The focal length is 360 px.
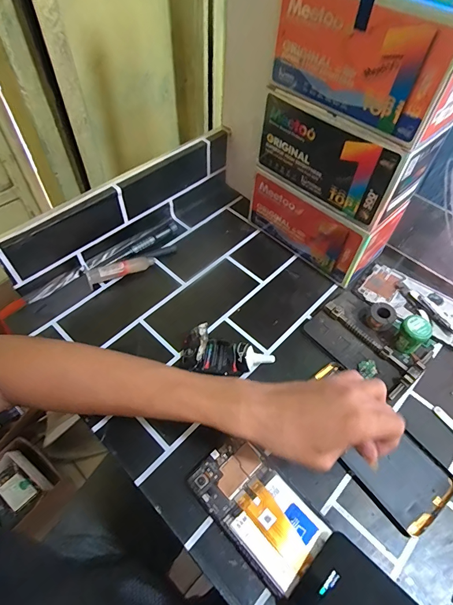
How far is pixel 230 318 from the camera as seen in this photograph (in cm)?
44.8

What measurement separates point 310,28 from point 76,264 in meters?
0.361

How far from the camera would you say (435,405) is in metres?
0.392

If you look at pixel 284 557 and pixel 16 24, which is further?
pixel 16 24

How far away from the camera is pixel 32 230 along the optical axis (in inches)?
15.56

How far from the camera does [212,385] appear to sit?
0.310 m

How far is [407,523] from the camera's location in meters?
0.328

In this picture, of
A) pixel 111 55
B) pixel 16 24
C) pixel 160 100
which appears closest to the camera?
pixel 16 24

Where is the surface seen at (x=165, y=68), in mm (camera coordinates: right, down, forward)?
(-145, -556, 861)

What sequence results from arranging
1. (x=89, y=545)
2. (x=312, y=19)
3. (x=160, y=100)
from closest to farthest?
1. (x=312, y=19)
2. (x=89, y=545)
3. (x=160, y=100)

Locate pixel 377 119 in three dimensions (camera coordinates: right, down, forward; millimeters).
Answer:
(139, -169, 333)

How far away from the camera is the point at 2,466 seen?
0.927 m

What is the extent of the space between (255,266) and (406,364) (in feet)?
0.728

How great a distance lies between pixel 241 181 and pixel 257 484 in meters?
0.447

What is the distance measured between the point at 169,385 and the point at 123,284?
0.213 metres

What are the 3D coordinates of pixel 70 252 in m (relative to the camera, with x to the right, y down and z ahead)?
(-0.194, -0.062, 0.448)

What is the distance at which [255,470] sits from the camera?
0.345m

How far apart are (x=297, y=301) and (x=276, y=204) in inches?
5.25

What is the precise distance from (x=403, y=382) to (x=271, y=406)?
0.586 feet

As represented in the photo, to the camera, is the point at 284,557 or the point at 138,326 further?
the point at 138,326

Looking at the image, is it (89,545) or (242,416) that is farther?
(89,545)

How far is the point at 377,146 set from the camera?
13.49 inches

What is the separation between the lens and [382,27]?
0.959 ft
